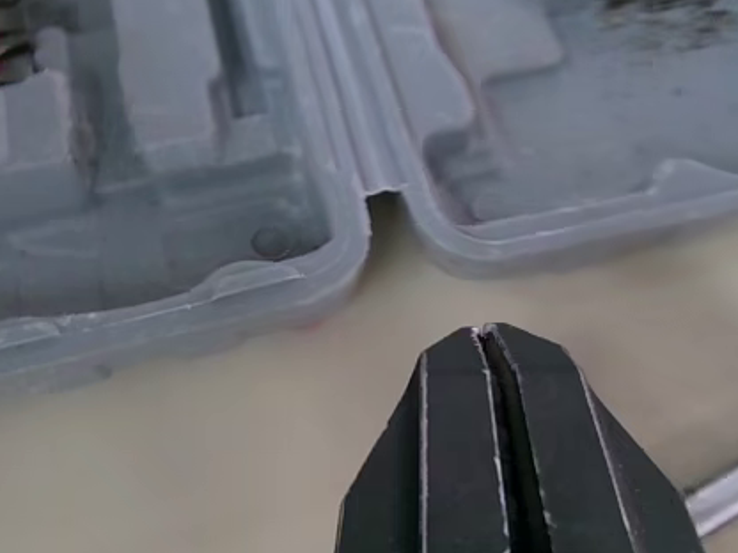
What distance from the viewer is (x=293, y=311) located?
12.8 cm

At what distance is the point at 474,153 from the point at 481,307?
0.035 metres

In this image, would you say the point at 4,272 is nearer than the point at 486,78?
Yes

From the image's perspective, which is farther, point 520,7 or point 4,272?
point 520,7

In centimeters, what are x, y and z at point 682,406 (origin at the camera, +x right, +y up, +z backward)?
(6.3, -2.6, -13.5)

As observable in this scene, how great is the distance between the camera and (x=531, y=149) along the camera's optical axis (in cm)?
15.3

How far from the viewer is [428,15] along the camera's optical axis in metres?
0.162

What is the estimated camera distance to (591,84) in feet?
0.540

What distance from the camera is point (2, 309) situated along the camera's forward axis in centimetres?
13.0

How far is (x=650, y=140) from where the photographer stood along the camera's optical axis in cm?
15.8

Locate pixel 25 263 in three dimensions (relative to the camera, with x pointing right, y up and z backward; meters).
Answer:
(-0.064, 0.002, -0.134)

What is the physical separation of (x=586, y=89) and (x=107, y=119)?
107 millimetres

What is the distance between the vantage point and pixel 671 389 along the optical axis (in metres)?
0.136

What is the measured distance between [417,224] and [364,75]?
3.8cm

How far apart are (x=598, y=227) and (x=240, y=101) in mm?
79

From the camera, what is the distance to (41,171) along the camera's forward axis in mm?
134

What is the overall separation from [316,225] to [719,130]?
9.9 centimetres

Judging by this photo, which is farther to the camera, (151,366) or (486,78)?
(486,78)

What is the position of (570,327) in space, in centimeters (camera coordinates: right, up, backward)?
(4.1, -1.0, -13.9)

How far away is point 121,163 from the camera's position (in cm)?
14.4
